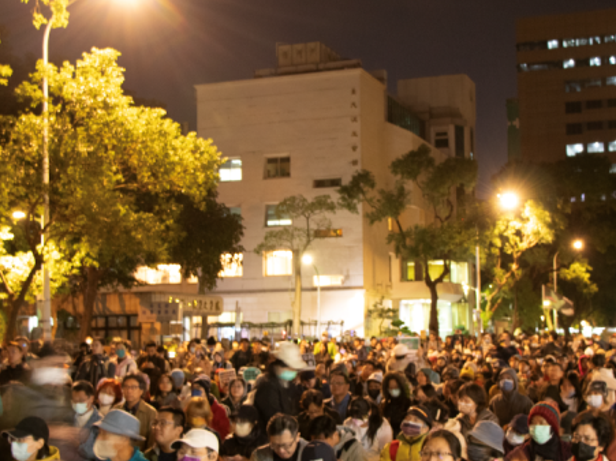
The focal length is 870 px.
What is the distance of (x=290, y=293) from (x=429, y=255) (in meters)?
13.7

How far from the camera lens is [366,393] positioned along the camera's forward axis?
1472 cm

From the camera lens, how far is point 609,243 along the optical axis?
7256 centimetres

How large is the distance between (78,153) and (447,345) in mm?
12939

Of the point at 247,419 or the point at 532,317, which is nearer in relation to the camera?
the point at 247,419

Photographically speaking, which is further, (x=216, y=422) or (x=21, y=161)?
(x=21, y=161)

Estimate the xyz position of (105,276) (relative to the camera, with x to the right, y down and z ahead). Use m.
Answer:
(-10.33, 2.34, 44.65)

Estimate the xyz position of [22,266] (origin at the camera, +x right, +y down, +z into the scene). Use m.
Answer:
(-7.93, 1.01, 24.28)

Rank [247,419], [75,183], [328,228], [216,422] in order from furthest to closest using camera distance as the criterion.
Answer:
[328,228] → [75,183] → [216,422] → [247,419]

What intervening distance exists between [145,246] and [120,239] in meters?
1.08

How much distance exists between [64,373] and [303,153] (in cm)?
5431

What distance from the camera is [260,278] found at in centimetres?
6207

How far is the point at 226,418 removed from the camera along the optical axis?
32.7 ft

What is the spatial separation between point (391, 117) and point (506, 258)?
16.4 metres

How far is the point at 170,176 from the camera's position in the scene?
2358cm

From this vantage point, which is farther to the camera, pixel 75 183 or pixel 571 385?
pixel 75 183

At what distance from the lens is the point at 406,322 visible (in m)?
64.7

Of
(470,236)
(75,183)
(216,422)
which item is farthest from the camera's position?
(470,236)

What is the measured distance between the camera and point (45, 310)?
66.3ft

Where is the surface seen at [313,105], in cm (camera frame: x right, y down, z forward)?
(39, -894, 6292)

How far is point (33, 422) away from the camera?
19.5 ft

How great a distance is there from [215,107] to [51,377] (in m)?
57.9

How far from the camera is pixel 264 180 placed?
208 ft
